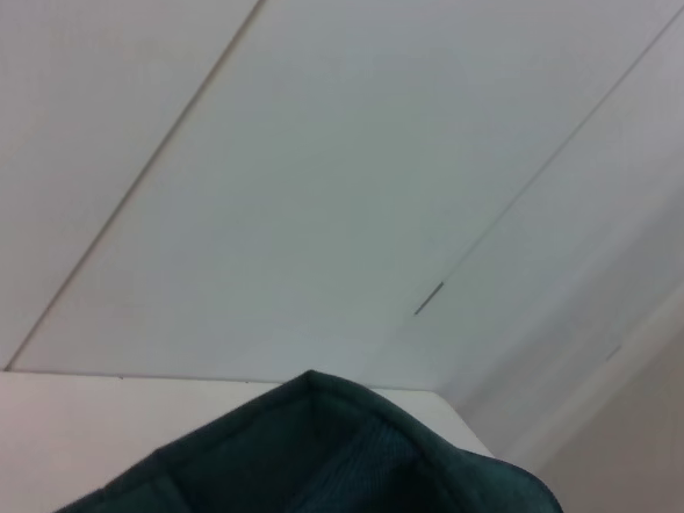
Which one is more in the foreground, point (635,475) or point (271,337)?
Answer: point (271,337)
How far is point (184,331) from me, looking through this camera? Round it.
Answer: 0.51 m
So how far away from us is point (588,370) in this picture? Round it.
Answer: 1.32 m
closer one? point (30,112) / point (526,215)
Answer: point (30,112)
